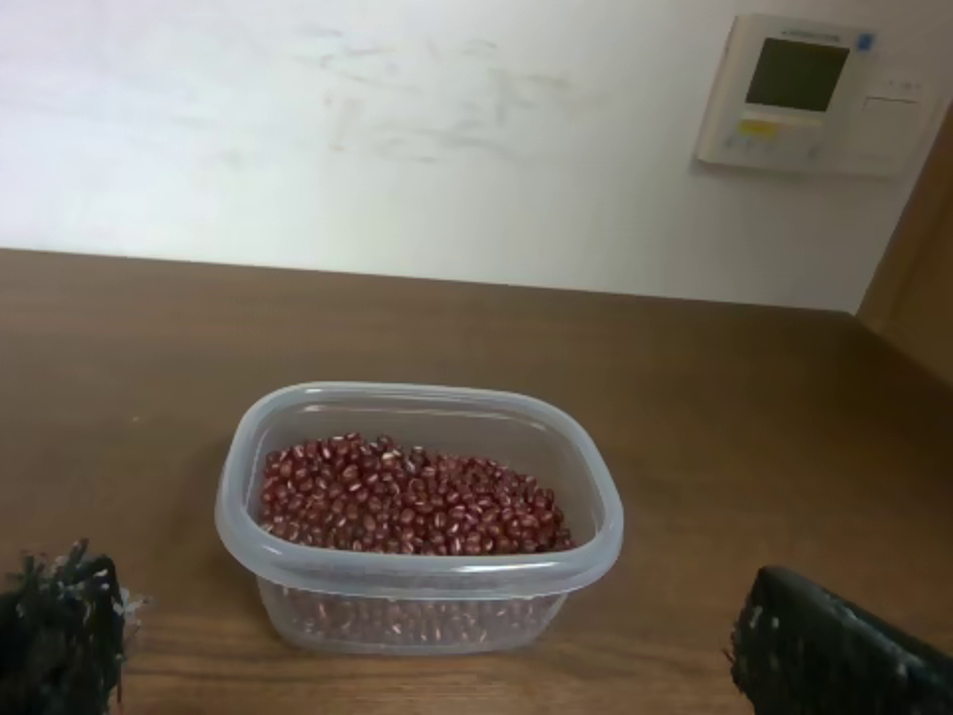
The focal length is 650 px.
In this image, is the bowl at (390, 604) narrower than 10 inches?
yes
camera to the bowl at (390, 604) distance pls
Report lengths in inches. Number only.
9.5
